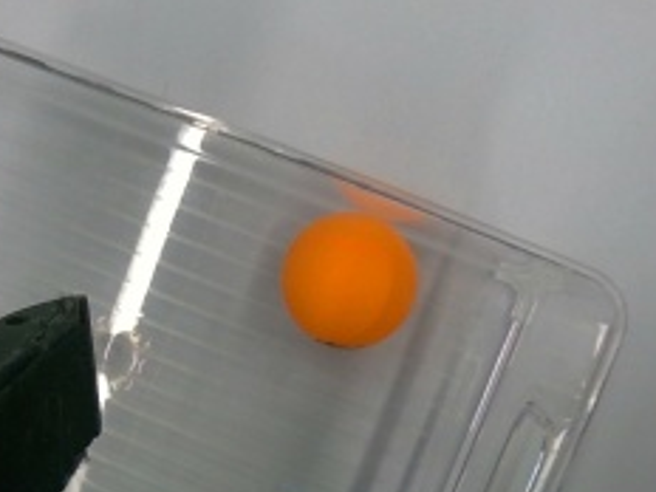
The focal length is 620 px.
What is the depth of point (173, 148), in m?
0.215
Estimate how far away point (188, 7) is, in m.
0.214
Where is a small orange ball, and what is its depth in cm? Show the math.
Pixel: (349, 272)
Endpoints: (301, 232), (395, 326)
Size in the image = sqrt((395 - 301)^2 + (326 - 232)^2) = 133 px
Actual size: about 3.8 cm
Depth = focal length * actual size / size in the image = 620 * 3.8 / 133 = 17.7 cm
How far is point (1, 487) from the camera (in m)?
0.067
